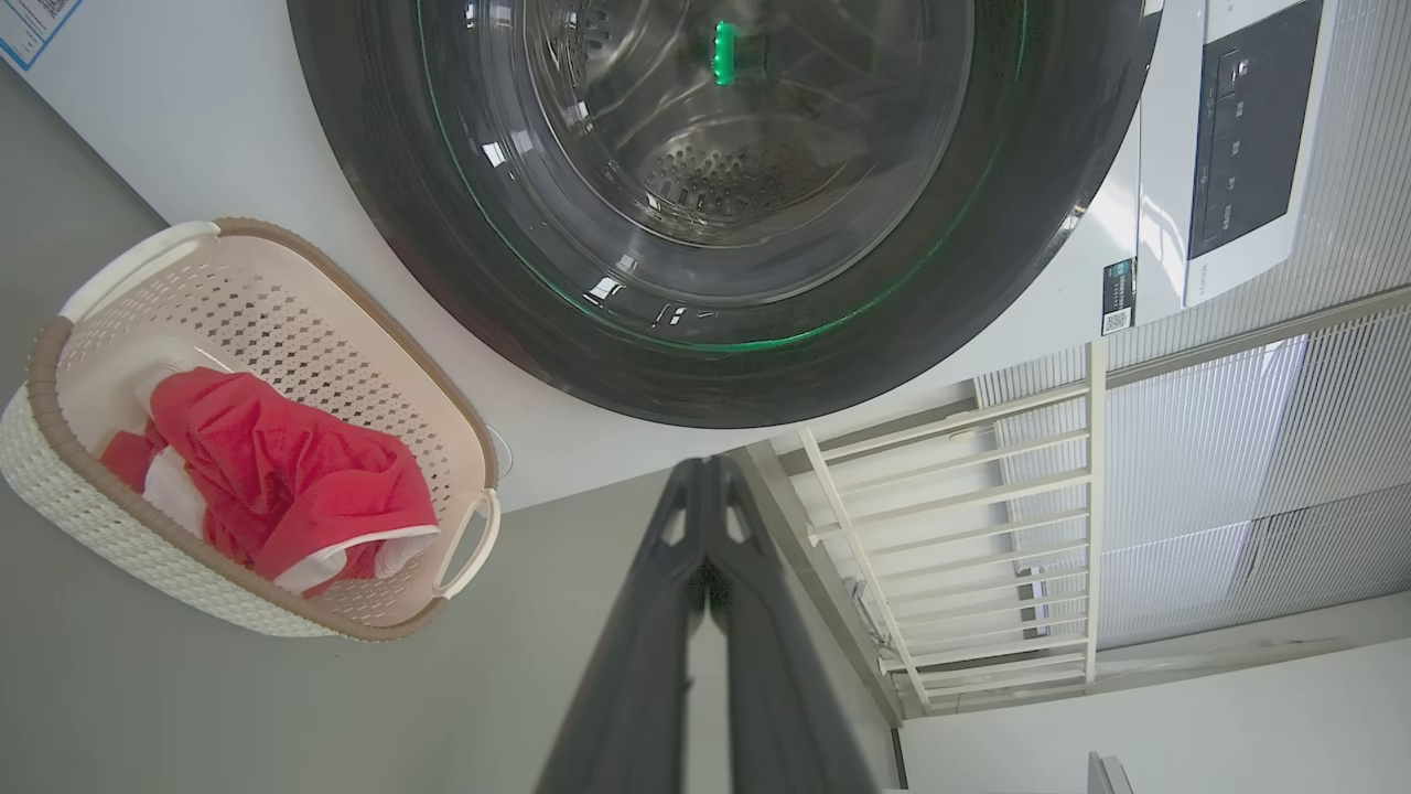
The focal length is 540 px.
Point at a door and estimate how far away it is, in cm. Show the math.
Pixel: (1047, 221)
Opposite edges: (367, 214), (1083, 214)
Size in the image = 1083 - 367 = 716 px
Physical size ≈ 47.0 cm
Depth = focal length * physical size / size in the image = 540 * 47.0 / 716 = 35.4 cm
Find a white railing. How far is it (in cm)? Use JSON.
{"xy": [970, 528], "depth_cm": 176.8}
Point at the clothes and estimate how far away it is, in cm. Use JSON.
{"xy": [275, 464], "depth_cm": 35.3}
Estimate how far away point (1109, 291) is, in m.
0.375
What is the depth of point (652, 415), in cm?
44.6
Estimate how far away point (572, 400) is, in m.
0.487
